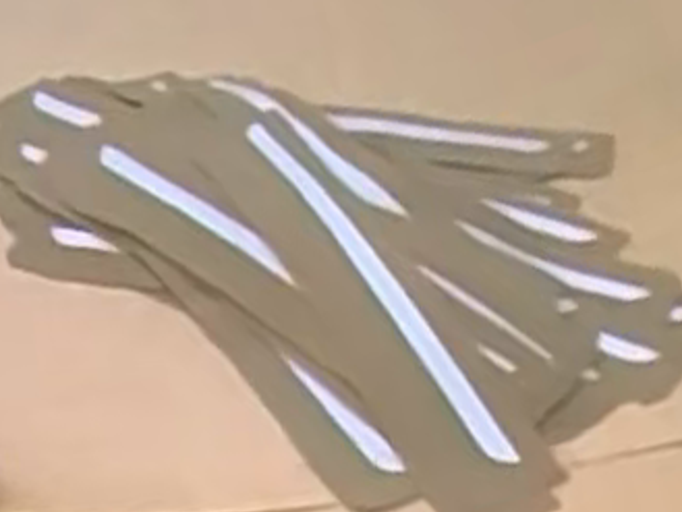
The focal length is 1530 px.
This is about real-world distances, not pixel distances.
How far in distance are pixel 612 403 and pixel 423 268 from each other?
8.9cm

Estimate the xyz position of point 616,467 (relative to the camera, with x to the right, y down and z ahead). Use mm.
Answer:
(102, 78, 561)

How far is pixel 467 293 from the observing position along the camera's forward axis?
1.961ft

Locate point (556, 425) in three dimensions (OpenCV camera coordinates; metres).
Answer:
(0.081, 0.064, 0.572)

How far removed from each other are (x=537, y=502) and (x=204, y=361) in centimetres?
15.3

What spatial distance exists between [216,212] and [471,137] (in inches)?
6.05

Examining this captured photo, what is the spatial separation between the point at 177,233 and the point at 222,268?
0.03 m

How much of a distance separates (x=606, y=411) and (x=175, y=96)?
284 millimetres

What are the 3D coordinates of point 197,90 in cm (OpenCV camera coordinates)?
(-7.1, -8.3, 76.3)

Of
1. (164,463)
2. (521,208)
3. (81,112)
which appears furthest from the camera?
(81,112)

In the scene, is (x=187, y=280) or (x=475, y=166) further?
(x=475, y=166)

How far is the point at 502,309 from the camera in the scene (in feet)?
1.97

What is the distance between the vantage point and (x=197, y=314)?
0.64m

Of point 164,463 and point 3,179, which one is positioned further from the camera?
point 3,179

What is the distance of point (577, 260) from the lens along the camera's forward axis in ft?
2.11

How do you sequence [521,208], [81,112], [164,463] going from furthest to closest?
[81,112], [521,208], [164,463]

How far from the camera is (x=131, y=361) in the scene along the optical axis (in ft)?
2.07

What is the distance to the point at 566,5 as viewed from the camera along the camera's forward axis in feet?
3.92

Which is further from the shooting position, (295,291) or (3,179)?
(3,179)

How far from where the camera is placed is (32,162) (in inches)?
28.90

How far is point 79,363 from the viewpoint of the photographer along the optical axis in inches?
25.17

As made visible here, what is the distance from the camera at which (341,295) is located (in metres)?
0.60

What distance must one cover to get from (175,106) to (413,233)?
17.1 centimetres
